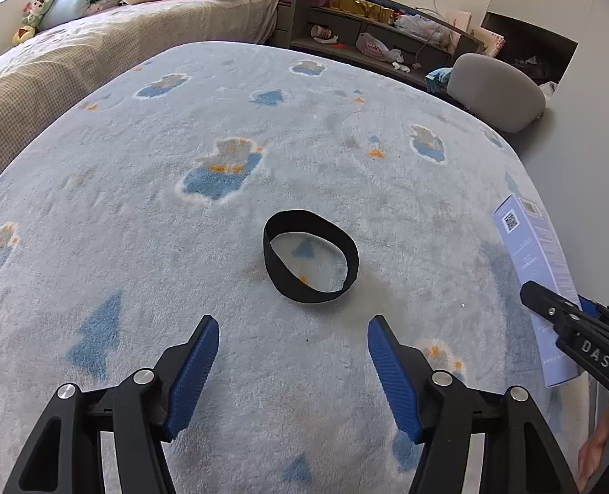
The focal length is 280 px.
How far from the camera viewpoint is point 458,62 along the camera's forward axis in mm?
635

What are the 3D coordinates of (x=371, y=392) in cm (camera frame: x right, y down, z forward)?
(3.8, 7.9, 13.6)

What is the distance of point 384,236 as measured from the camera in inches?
8.03

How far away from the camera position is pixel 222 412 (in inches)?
4.57

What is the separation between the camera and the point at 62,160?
19.1 cm

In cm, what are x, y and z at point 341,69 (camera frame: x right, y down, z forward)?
(6.8, -31.1, 42.0)

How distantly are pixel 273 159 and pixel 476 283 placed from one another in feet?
0.650

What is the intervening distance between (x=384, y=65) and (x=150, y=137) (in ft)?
3.789

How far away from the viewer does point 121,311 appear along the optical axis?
0.436 ft

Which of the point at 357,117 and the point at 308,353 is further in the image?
the point at 357,117

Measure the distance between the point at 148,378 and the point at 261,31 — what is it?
1461mm

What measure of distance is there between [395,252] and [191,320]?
0.144m

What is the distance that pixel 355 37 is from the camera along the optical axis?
1139 mm

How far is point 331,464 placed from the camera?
10.9 cm

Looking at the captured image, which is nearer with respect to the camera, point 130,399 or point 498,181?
point 130,399

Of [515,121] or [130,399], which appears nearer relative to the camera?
[130,399]

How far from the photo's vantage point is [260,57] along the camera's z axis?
395 millimetres
